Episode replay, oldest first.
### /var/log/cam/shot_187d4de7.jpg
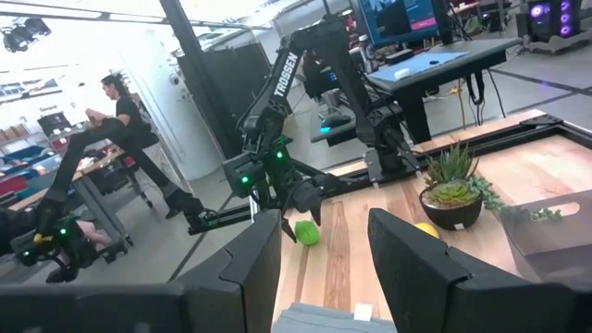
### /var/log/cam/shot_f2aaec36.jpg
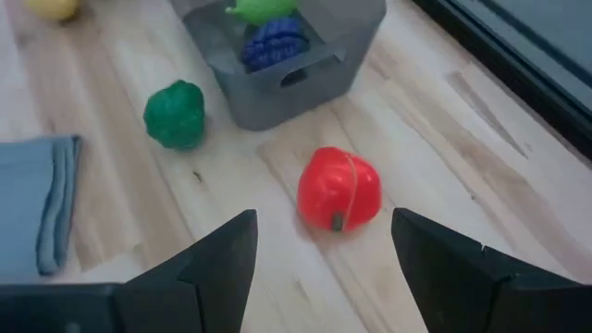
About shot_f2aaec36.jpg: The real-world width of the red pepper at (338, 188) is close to 5.7cm.
